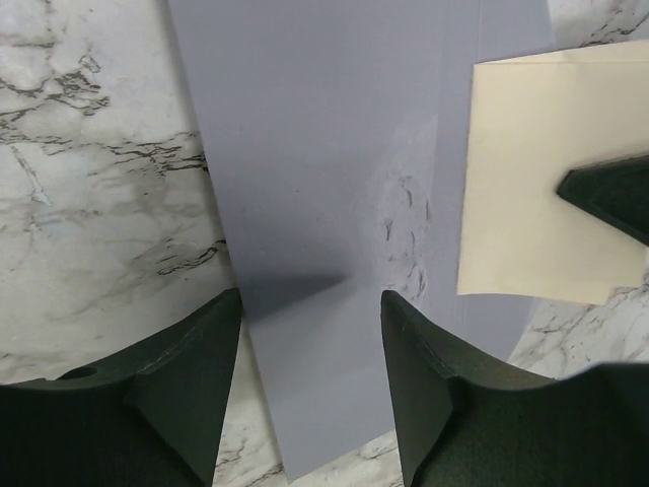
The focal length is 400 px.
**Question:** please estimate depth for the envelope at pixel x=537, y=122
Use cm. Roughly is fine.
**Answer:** 17

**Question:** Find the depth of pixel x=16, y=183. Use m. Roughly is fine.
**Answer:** 0.11

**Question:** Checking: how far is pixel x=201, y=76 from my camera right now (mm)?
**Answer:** 119

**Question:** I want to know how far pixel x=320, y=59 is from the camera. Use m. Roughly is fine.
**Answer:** 0.13

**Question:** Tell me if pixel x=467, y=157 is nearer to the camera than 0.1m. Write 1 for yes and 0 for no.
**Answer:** 0

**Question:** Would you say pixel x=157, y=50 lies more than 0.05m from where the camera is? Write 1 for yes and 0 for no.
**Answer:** 1

